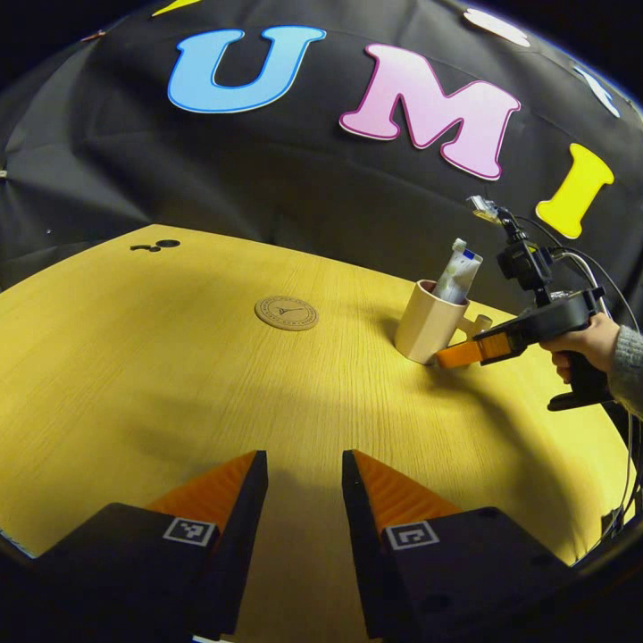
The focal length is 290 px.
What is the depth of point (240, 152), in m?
0.472
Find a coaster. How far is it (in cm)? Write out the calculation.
Position in the image: (286, 313)
Edge pixels: (254, 306), (317, 319)
Size in pixels = sqrt((317 - 254)^2 + (319 - 306)^2) = 64 px
Physical size: about 9.2 cm
Distance from the camera = focal length * physical size / size in pixels = 290 * 9.2 / 64 = 41.7 cm
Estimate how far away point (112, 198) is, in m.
0.506
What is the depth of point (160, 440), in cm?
19.4
